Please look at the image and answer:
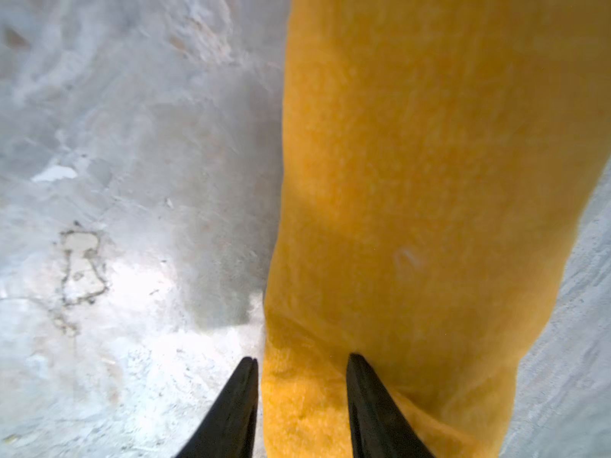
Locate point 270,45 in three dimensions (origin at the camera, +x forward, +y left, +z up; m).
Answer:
(0.084, 0.012, 0.057)

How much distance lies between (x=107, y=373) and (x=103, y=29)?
0.372ft

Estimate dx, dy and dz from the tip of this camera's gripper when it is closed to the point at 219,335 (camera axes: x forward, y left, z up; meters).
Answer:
(0.016, 0.035, 0.006)

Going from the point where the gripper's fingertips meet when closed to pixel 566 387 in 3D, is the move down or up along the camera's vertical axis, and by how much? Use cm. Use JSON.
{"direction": "down", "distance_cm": 8.1}

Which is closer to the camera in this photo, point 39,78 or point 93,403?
point 39,78

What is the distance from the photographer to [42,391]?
0.094 m

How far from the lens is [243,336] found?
0.117 meters

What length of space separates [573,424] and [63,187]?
44.8cm

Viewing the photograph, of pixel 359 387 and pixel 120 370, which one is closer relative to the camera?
pixel 359 387

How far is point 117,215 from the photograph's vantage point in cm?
8.4

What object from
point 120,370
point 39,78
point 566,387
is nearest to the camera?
point 39,78

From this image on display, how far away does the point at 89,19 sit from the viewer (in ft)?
0.221

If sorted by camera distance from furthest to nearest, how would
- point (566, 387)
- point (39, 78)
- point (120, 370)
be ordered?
point (566, 387) > point (120, 370) > point (39, 78)

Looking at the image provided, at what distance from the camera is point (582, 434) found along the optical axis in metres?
0.291

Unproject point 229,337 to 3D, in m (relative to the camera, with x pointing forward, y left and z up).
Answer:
(0.114, 0.034, -0.045)

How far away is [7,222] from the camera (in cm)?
7.5

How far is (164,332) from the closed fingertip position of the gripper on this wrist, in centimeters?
5.6

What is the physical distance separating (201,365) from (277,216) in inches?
2.83

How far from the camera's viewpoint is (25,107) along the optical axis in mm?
68

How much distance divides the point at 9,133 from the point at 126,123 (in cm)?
3.0

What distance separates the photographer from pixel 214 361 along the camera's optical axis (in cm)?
11.6

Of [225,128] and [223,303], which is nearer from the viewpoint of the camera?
[225,128]

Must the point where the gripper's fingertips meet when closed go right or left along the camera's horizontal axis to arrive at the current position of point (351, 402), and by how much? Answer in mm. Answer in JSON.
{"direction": "right", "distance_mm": 19}

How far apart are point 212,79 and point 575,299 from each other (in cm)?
27.3

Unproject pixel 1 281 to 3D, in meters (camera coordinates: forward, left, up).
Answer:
(0.079, 0.098, -0.016)

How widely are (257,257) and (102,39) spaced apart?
8.1 centimetres

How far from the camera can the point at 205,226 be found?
95mm
